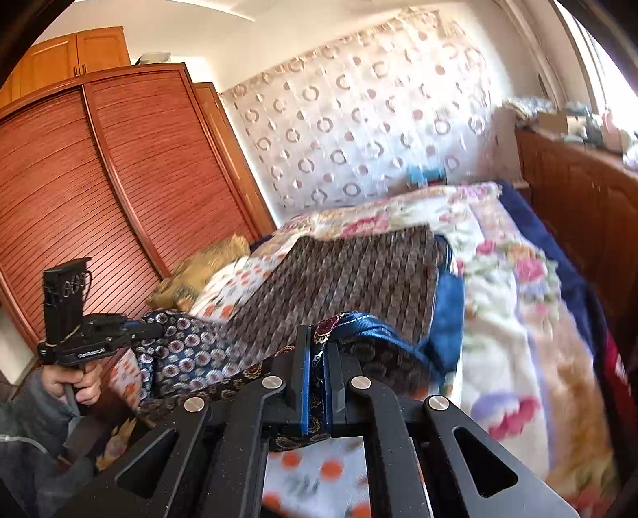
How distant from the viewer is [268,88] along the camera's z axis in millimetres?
1767

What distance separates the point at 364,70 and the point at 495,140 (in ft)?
3.632

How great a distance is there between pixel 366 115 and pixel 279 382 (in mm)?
2009

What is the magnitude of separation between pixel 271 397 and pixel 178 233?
4.097 feet

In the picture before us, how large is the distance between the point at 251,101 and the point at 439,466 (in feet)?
7.860

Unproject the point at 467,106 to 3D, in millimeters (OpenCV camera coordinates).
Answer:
(1082, -1129, 1389)

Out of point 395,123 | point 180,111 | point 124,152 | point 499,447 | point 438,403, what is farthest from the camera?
point 395,123

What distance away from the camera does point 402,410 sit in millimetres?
66

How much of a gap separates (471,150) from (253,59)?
1.911 meters

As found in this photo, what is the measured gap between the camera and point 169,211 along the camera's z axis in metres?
1.075

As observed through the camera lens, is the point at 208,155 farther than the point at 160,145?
Yes

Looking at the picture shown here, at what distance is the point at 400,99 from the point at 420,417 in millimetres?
2007

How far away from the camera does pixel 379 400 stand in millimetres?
66

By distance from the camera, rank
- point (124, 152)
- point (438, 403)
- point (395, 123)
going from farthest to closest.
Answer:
point (395, 123) > point (124, 152) > point (438, 403)

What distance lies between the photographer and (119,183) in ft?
2.706

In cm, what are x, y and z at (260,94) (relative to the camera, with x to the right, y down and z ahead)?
(-49.3, -140.2, 181.6)

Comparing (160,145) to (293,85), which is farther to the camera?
(293,85)

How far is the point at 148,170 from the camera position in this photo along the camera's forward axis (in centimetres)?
96.8

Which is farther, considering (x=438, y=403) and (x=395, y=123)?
(x=395, y=123)

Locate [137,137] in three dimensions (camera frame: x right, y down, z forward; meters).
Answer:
(-0.866, -0.599, 0.898)

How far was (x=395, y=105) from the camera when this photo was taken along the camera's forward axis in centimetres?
158.6

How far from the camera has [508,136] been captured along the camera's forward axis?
4.455 feet

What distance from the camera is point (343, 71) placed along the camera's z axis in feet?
5.090
